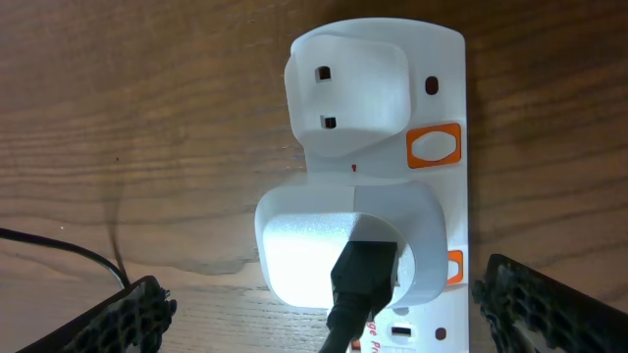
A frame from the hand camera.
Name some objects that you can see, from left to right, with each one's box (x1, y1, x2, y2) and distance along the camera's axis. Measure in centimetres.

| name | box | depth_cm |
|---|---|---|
| black cable | [0, 228, 130, 289] | 23.5 |
| white smart plug | [255, 174, 447, 308] | 10.4 |
| white smart plug | [285, 35, 411, 157] | 12.0 |
| white power strip | [291, 19, 469, 353] | 12.0 |
| black cable | [320, 241, 398, 353] | 8.2 |

